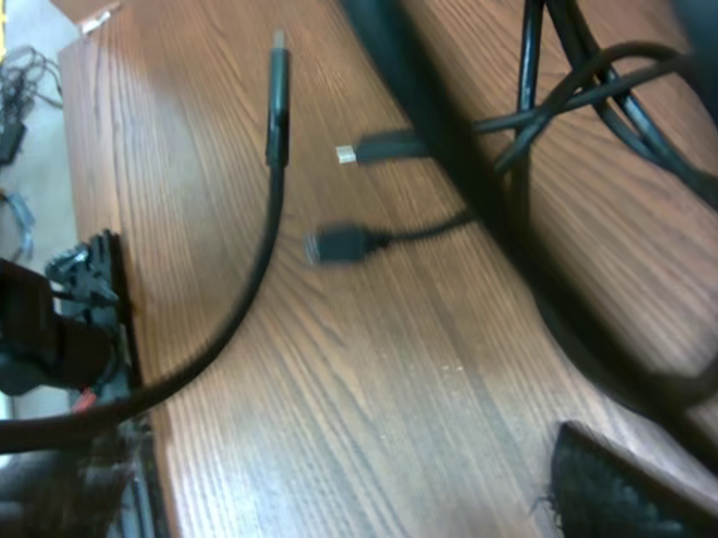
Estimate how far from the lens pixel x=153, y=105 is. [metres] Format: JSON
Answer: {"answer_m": 0.625}
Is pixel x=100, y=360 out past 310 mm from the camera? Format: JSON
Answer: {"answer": true}
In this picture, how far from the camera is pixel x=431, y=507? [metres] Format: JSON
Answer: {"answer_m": 0.354}
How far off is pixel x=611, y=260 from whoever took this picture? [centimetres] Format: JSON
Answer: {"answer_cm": 37.4}
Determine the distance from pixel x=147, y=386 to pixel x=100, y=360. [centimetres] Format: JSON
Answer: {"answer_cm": 5.0}
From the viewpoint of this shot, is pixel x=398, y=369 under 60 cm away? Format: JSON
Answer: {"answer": true}
